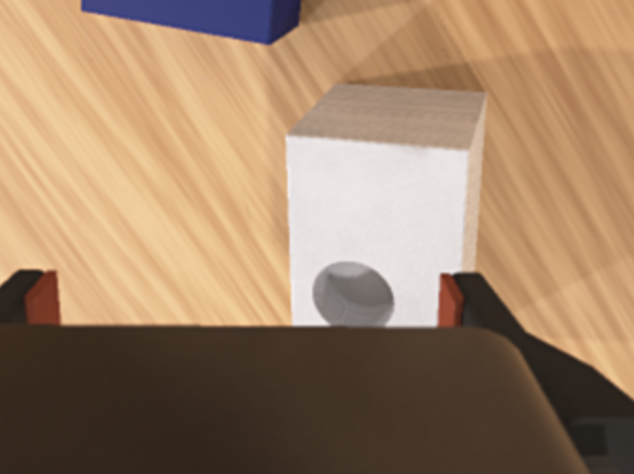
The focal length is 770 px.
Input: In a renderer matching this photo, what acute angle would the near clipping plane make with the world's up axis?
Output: 58°
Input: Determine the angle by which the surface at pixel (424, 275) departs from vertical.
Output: 90°
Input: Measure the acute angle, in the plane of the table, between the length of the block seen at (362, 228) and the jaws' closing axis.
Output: 88°
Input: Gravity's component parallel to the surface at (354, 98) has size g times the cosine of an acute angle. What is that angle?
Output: 0°
